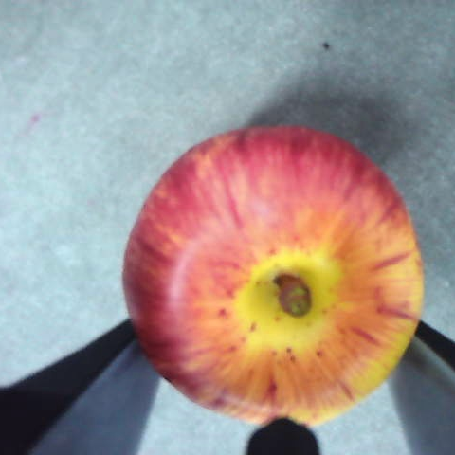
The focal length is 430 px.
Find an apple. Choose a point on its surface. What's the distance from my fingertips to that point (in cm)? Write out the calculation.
Where the fingertips would meet: at (276, 308), depth ≈ 13.4 cm
Apple: at (274, 269), depth ≈ 8.2 cm
Forward = object depth − fingertip depth = 8.2 − 13.4 = -5.2 cm
Right of the fingertips ≈ 0.0 cm
Down from the fingertips ≈ -1.7 cm
Straight-line distance = √(forward² + right² + down²) = √((-5.2)² + 0.0² + (-1.7)²) = 5.5 cm
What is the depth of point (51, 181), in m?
0.139
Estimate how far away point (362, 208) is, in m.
0.082
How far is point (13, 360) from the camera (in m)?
0.159
